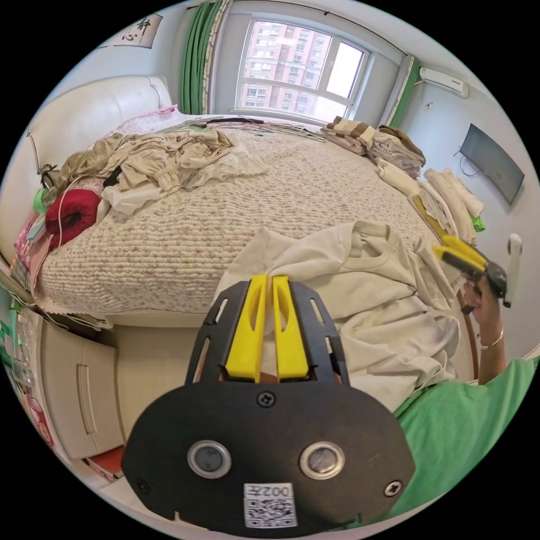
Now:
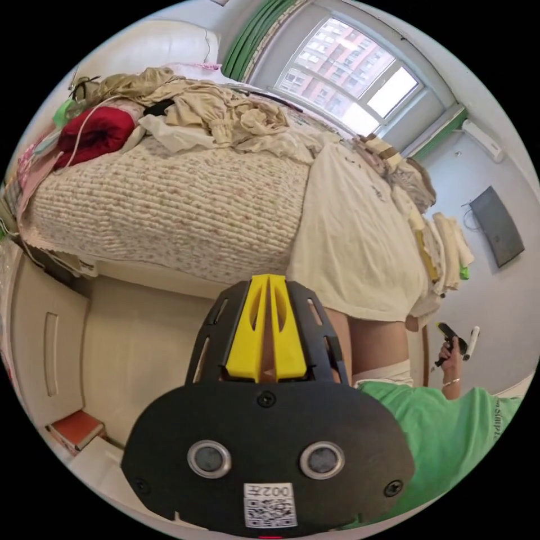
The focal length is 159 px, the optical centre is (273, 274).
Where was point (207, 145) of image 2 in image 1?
[155, 198]
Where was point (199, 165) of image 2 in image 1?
[149, 219]
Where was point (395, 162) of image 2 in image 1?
[369, 136]
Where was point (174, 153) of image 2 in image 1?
[130, 215]
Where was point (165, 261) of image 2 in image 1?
[154, 305]
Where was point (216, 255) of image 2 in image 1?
[186, 291]
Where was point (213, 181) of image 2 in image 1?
[163, 229]
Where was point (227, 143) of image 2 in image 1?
[176, 187]
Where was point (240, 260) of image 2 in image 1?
[208, 290]
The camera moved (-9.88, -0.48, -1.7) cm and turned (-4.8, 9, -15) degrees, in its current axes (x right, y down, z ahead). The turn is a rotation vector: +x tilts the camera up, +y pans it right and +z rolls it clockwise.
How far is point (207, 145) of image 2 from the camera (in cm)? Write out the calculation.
Match in image 1: (155, 198)
Lens distortion: too large to triangulate
Estimated depth ≈ 20.1 cm
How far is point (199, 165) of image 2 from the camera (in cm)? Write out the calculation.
Match in image 1: (149, 219)
Lens distortion: too large to triangulate
Estimated depth ≈ 19.0 cm
